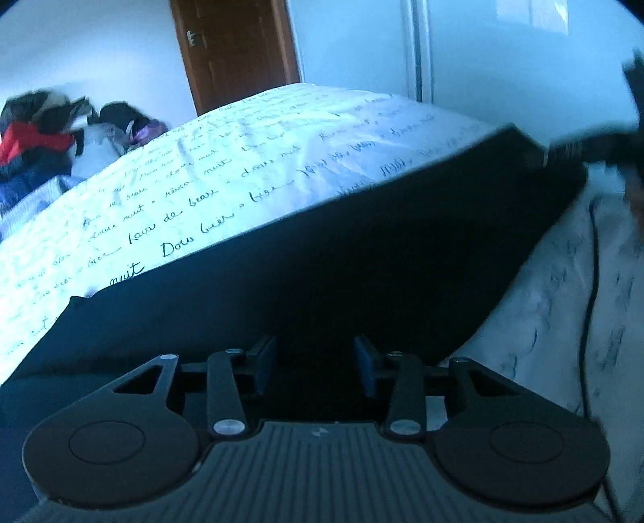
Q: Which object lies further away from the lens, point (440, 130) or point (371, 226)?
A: My answer is point (440, 130).
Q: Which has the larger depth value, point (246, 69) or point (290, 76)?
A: Point (246, 69) is further.
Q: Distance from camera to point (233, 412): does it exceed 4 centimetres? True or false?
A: true
